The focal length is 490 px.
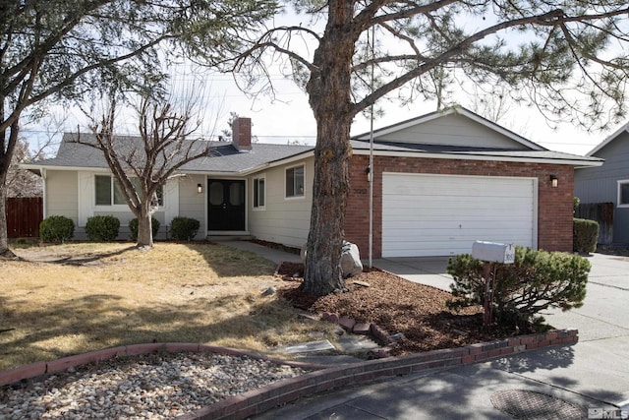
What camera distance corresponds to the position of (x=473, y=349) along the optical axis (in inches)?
196

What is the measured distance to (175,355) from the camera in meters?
4.59

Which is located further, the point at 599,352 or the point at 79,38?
the point at 79,38

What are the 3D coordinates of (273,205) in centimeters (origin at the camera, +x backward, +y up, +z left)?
(-1542, 15, 128)

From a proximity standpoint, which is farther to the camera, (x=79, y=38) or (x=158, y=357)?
(x=79, y=38)

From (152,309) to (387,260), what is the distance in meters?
6.63

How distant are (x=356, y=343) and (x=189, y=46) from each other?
4.89 meters

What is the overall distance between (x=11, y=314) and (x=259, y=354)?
2.81 metres

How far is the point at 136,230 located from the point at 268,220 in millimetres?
4327

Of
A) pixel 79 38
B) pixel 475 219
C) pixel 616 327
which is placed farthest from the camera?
pixel 475 219

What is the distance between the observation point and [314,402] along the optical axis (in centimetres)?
393

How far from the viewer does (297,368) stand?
14.8 feet

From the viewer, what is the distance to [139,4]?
7008mm

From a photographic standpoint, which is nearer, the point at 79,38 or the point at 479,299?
the point at 479,299

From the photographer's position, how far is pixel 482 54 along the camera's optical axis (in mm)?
7480

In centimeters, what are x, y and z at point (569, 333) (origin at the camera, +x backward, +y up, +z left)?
(-553, -140, -288)

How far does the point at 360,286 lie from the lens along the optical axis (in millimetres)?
7848

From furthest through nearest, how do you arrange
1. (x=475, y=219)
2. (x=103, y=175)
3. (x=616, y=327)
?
(x=103, y=175), (x=475, y=219), (x=616, y=327)

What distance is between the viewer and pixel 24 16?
5930 millimetres

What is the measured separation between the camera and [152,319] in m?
5.63

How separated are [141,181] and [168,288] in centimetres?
598

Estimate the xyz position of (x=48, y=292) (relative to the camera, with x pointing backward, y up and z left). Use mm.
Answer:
(-6551, -1105, 3557)

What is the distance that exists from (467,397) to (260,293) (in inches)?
156
